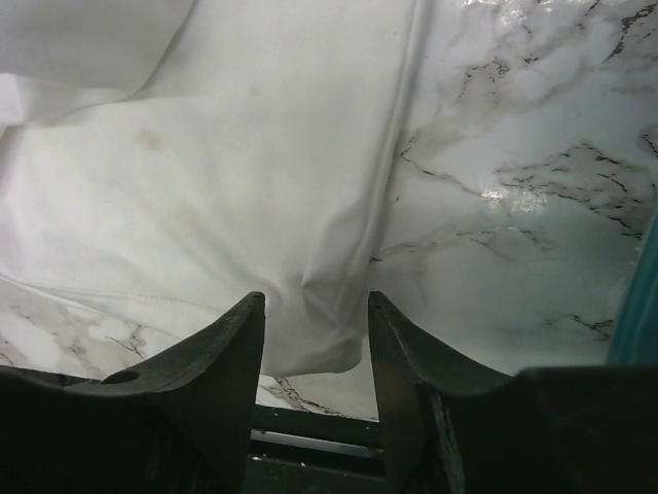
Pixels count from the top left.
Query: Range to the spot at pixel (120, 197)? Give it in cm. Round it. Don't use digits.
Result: Seventeen centimetres
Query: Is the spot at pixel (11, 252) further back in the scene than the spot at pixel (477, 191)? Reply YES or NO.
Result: YES
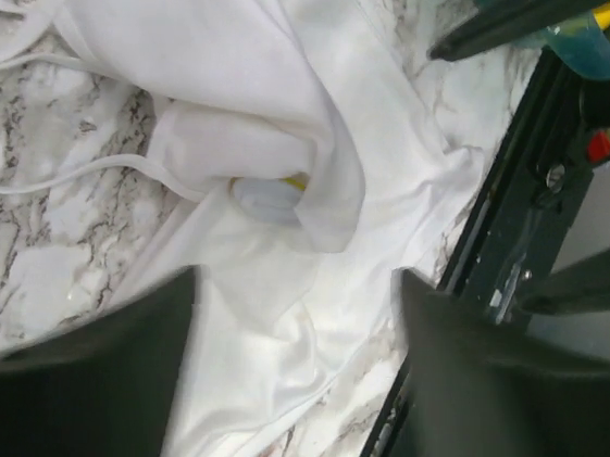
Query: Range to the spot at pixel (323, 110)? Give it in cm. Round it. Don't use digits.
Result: Sixteen centimetres
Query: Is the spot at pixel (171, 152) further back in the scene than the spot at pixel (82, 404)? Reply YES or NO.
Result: YES
